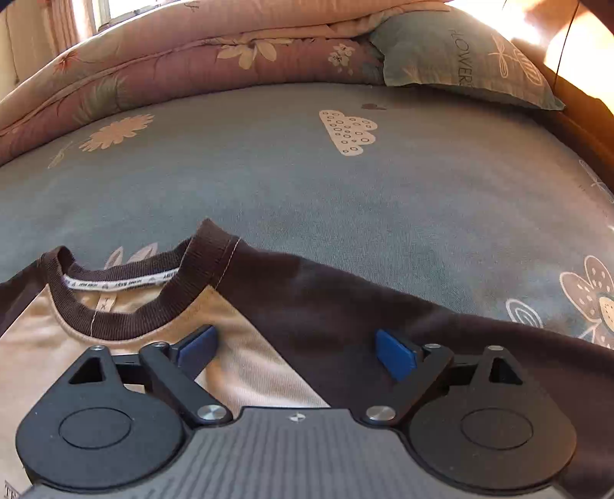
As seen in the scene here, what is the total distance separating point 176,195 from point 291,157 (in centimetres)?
11.6

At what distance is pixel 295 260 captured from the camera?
0.557ft

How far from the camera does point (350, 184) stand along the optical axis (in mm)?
236

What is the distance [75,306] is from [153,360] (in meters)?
0.135

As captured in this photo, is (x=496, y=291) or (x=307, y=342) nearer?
(x=307, y=342)

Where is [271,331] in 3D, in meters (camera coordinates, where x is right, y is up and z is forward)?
(-0.013, -0.034, 0.141)

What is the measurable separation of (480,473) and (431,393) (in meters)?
0.033

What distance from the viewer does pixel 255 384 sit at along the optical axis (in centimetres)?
12.2

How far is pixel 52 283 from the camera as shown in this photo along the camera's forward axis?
16.2cm

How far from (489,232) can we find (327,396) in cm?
18.4

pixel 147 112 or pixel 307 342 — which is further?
pixel 147 112

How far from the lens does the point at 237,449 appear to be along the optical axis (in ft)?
0.150

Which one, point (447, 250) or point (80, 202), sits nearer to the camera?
point (447, 250)

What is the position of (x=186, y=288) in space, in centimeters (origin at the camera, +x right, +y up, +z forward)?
(-6.3, -1.4, 15.4)

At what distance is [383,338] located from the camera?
0.423 ft

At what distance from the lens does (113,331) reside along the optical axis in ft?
0.472

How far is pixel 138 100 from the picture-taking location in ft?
1.520
